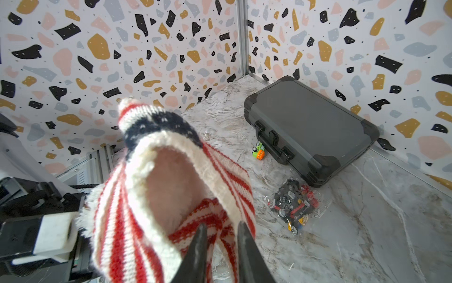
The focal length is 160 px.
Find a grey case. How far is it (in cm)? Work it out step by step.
Position in the image: (314, 137)
Edge pixels: (257, 92), (351, 162)
Apparent span = sqrt((351 - 257)^2 + (162 - 92)^2) = 117 px
Real span: about 32.7 cm
Distance = focal length * real span / apparent span = 160 * 32.7 / 117 = 44.7 cm
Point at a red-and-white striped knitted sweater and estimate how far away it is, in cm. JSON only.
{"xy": [137, 254], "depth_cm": 9.1}
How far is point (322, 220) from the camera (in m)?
0.390
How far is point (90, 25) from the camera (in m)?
0.462
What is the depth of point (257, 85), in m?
0.745
